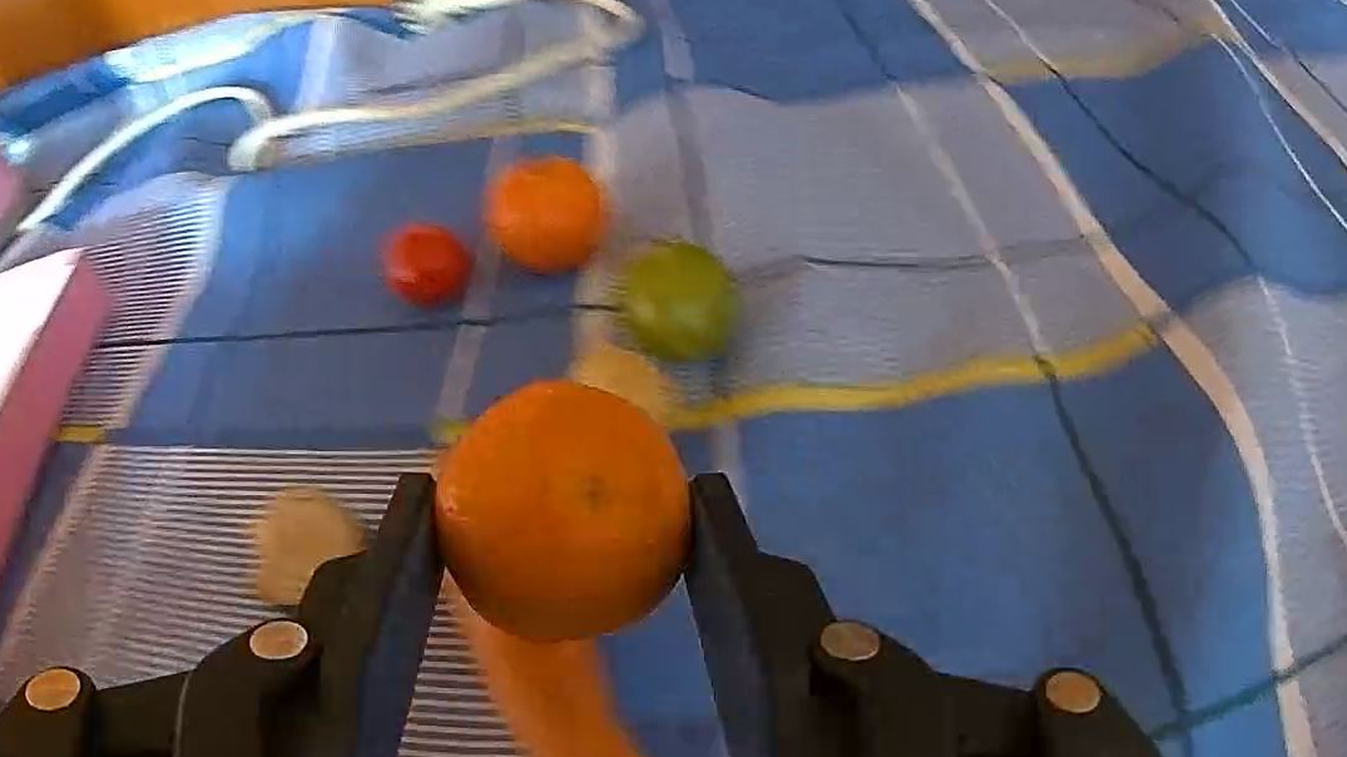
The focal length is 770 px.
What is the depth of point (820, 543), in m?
0.16
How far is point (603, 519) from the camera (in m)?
0.10
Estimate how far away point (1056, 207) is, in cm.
22.2
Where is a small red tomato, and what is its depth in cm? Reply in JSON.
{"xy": [427, 263], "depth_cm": 25.0}
